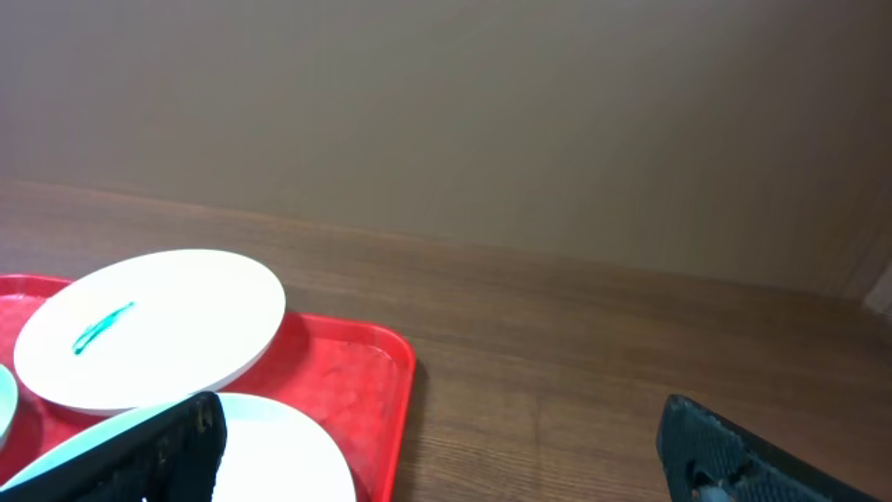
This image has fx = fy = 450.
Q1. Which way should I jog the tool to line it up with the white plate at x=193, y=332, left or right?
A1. left

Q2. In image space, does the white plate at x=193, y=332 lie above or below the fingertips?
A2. above

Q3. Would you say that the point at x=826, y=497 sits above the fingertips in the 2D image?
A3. no

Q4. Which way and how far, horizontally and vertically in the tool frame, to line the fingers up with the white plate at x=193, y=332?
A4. 8.4 inches left, then 6.0 inches down

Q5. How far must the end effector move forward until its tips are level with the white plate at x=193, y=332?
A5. about 9.6 inches

